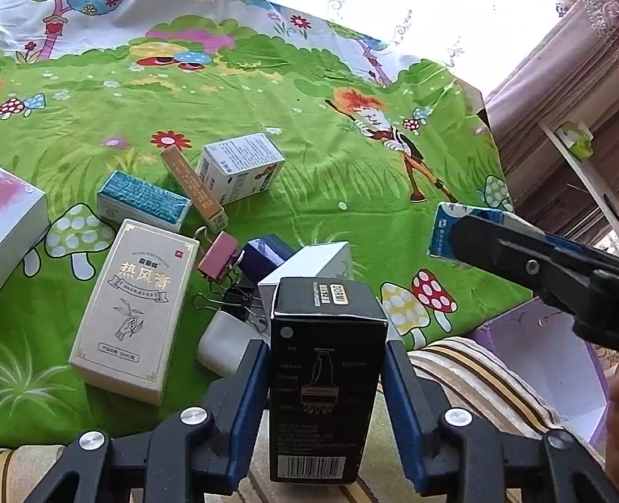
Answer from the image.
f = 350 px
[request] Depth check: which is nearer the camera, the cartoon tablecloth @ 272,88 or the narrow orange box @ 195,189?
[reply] The narrow orange box
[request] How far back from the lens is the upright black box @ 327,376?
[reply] 5in
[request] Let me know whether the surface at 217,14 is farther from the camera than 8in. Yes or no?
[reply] Yes
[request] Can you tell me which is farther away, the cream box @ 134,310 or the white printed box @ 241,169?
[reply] The white printed box
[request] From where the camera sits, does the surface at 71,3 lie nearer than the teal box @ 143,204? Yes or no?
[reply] No
